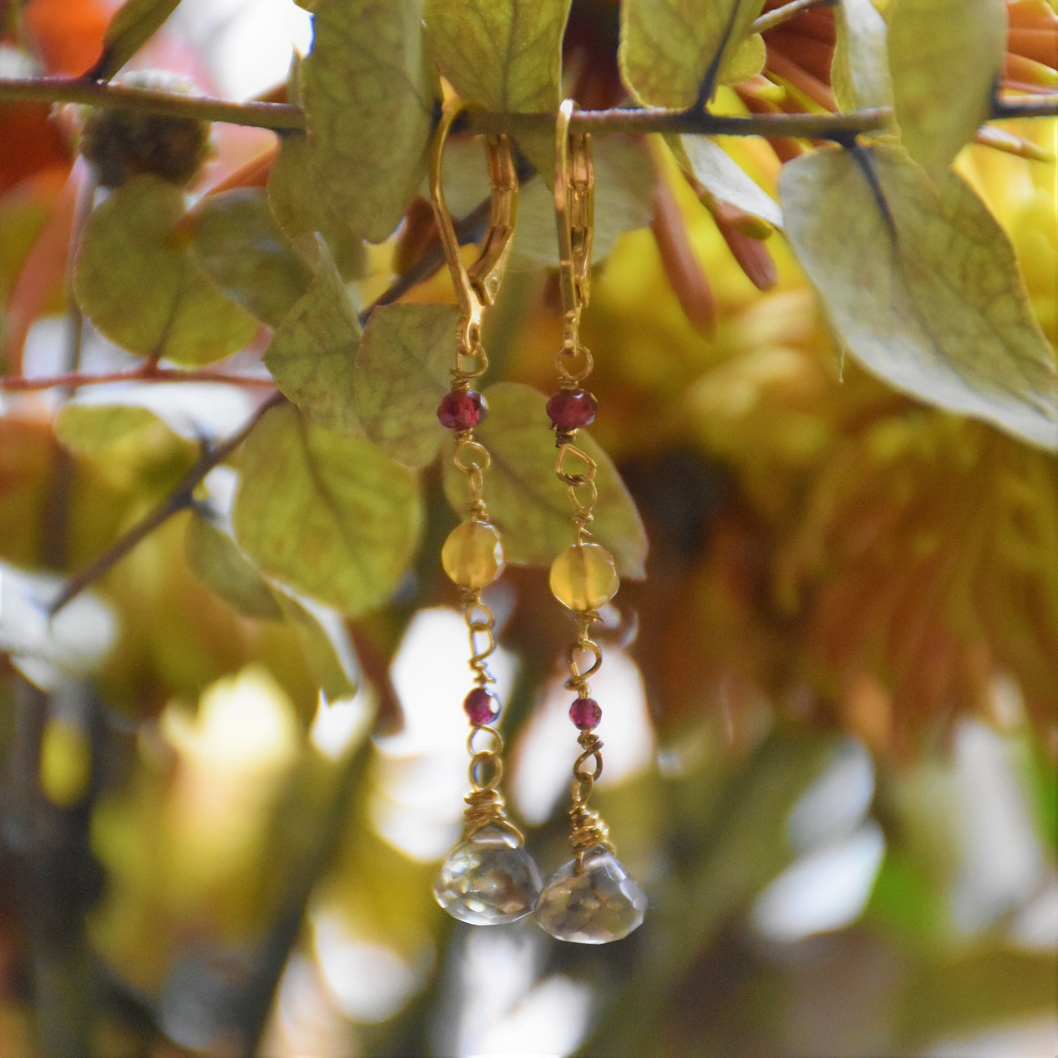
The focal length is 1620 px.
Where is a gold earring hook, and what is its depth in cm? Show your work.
Location: (493, 242)
Endpoints: (461, 100), (476, 375)
Span in pixels = √((476 − 461)² + (375 − 100)²) = 275 px
Physical span ≈ 1.8 cm
Depth = focal length × physical span ÷ span in pixels = 1620 × 1.8 ÷ 275 = 10.6 cm
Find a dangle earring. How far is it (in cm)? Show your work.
Location: (579, 582)
Endpoints: (566, 106), (591, 937)
Span in pixels = √((591 − 566)² + (937 − 106)²) = 831 px
Physical span ≈ 5.6 cm
Depth = focal length × physical span ÷ span in pixels = 1620 × 5.6 ÷ 831 = 10.9 cm
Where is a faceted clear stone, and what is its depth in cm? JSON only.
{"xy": [487, 879], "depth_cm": 10.7}
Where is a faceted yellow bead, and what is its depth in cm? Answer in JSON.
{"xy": [584, 577], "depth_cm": 10.9}
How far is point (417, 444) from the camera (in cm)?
10.9
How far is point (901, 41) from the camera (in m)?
0.088
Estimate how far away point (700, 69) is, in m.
0.098
